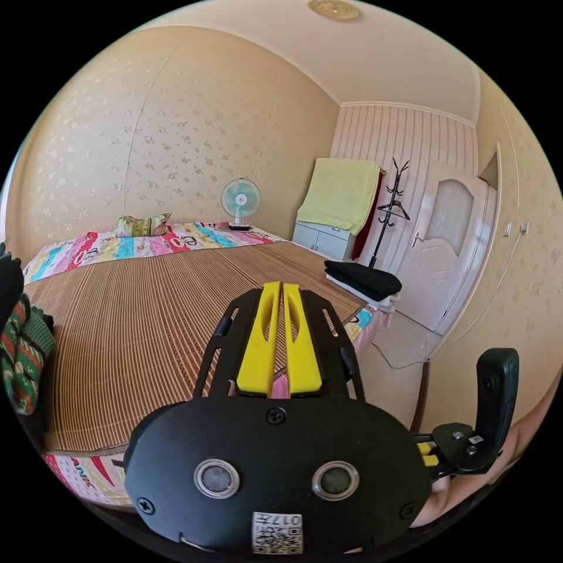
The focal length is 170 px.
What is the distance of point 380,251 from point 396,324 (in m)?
1.234

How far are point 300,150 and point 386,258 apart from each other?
239.7 centimetres

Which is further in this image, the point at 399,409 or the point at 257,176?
the point at 257,176

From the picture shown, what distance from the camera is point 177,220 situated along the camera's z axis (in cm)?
162.8

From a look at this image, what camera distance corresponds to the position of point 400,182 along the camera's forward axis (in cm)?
203.6

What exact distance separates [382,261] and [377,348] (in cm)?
154.9

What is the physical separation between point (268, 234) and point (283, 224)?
118.7cm

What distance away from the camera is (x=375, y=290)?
802 millimetres

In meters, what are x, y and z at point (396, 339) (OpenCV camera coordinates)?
(1.541, 0.719, 1.899)

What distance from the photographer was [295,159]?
234.9 cm

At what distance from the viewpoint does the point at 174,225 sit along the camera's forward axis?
1538 mm

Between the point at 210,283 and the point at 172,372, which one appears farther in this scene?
the point at 210,283

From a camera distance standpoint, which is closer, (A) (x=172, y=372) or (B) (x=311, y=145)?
(A) (x=172, y=372)

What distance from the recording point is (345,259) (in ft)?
8.193

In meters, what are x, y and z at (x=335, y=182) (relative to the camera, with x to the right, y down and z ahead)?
(0.883, -1.772, 2.408)

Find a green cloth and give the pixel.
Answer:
(340, 197)

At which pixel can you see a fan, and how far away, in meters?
[240,203], 1.729 meters

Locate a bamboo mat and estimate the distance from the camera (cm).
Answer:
[146,316], 44.5 cm

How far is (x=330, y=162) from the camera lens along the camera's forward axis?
2422mm

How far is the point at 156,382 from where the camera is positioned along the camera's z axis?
27.6 cm
